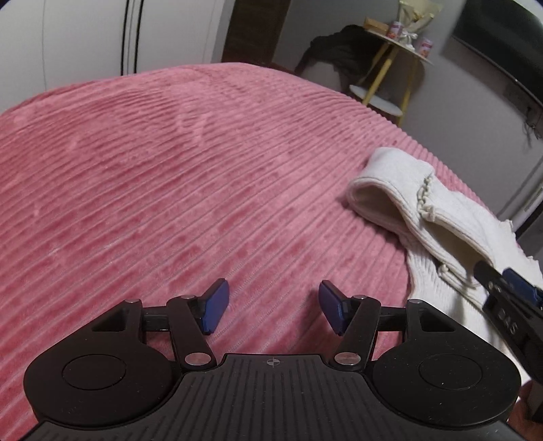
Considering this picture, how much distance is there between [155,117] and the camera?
25.1 cm

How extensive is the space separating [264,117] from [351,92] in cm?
146.2

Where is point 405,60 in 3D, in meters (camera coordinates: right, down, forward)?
(0.878, -1.085, 1.241)

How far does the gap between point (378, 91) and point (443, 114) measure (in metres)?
0.464

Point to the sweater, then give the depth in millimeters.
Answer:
[441, 244], 191 millimeters

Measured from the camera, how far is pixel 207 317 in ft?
0.344

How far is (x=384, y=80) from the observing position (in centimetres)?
142.4

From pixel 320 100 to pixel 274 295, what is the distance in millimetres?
336

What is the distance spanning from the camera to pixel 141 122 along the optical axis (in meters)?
0.239

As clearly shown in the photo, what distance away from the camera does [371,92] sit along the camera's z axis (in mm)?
1205

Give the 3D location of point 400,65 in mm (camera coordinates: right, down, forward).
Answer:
(859, -1064, 1285)

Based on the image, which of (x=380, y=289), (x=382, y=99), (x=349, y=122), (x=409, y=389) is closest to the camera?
(x=409, y=389)

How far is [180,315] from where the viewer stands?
0.282 ft

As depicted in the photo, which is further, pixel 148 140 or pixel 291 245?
pixel 148 140

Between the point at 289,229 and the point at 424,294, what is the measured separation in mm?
123

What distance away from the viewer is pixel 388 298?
17.4 cm

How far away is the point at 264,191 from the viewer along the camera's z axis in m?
0.215

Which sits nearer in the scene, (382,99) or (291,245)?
(291,245)
